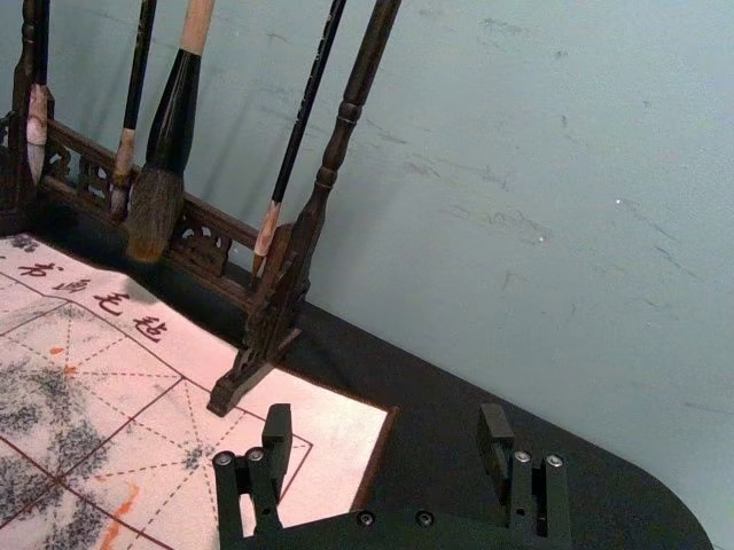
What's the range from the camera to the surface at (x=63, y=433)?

24 cm

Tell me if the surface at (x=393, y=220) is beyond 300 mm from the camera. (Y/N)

Y

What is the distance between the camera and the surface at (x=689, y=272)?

35 cm

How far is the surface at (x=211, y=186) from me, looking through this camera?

45 cm

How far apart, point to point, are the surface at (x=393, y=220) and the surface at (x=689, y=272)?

24 cm

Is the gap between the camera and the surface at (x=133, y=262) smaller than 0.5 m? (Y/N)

Y

